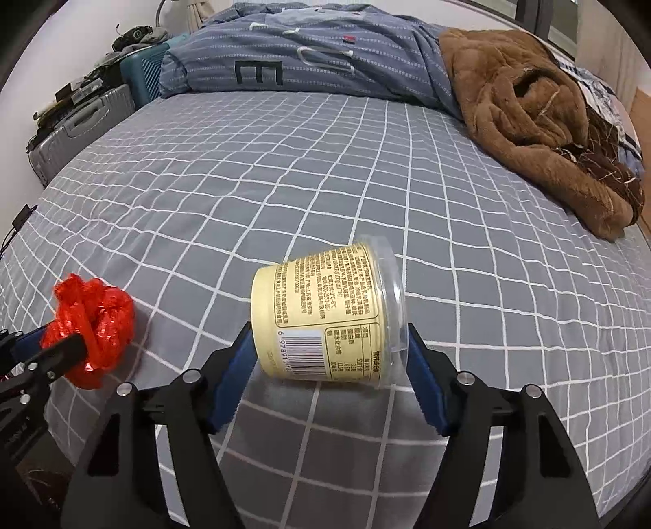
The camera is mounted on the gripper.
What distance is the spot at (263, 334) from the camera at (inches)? 4.2 inches
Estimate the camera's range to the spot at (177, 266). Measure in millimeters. 199 millimeters
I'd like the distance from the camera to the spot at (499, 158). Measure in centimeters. 40.2 centimeters
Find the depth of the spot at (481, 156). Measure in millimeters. 413 millimeters
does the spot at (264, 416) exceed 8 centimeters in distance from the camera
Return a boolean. true
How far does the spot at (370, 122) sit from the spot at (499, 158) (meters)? 0.282 meters
